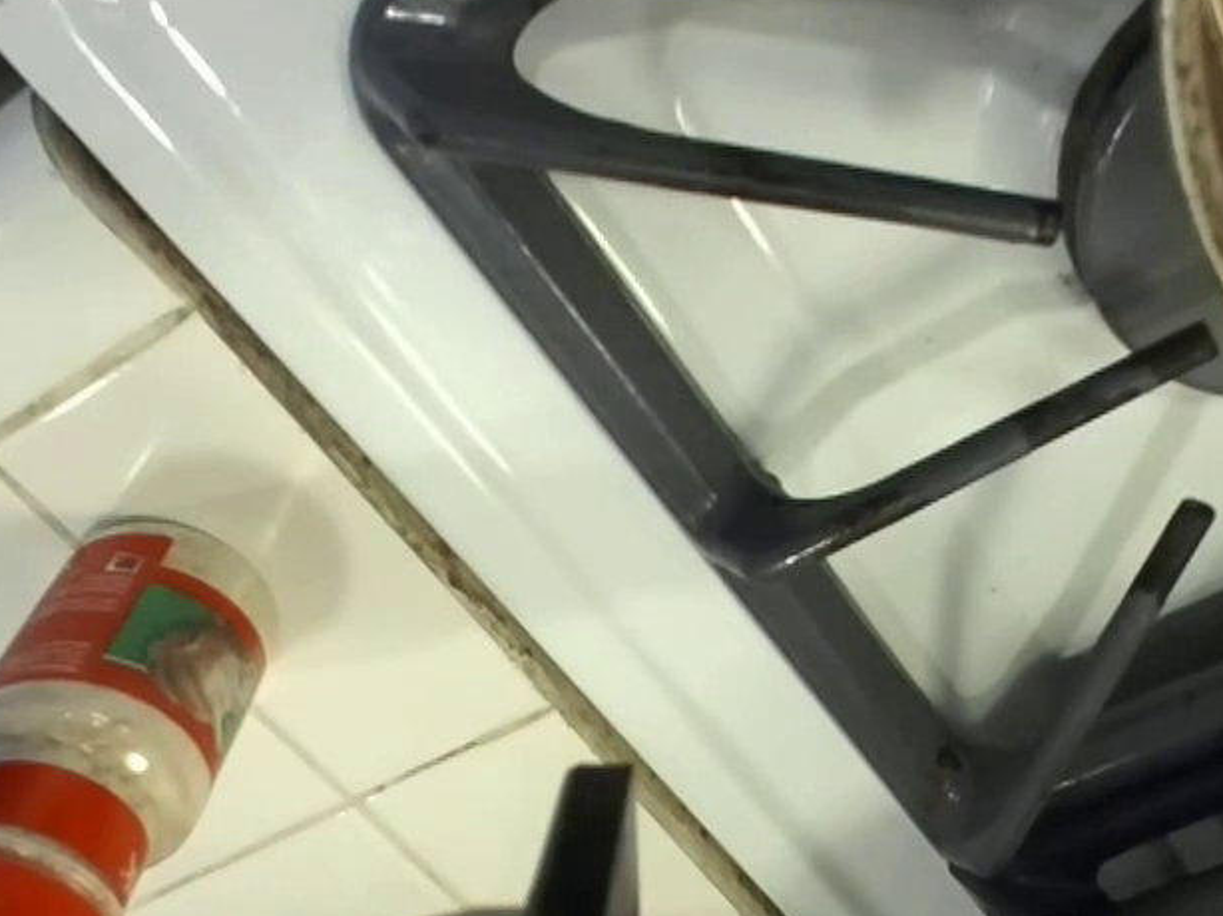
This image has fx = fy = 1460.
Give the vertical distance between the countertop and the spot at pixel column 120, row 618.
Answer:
3.4 centimetres
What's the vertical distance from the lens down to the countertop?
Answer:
25.1 centimetres
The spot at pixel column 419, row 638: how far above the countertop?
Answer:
0.0 centimetres
